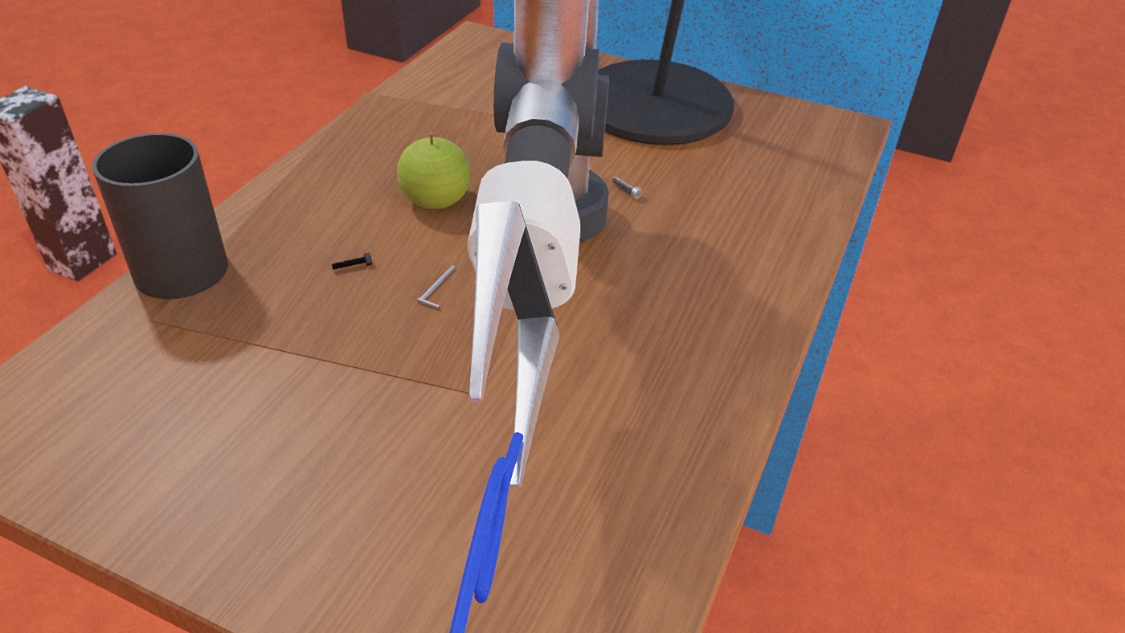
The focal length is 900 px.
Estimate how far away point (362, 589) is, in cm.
52.4
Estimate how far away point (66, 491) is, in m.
0.57
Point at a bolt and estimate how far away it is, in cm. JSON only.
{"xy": [353, 262], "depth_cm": 74.0}
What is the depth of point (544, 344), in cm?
54.9
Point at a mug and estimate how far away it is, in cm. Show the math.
Position in the image: (161, 214)
Endpoints: (137, 135), (190, 295)
Size in the image = sqrt((190 - 137)**2 + (295 - 135)**2) = 169 px
Real size ~ 12.8 cm
Depth = focal length * real size / size in the image = 900 * 12.8 / 169 = 68.2 cm
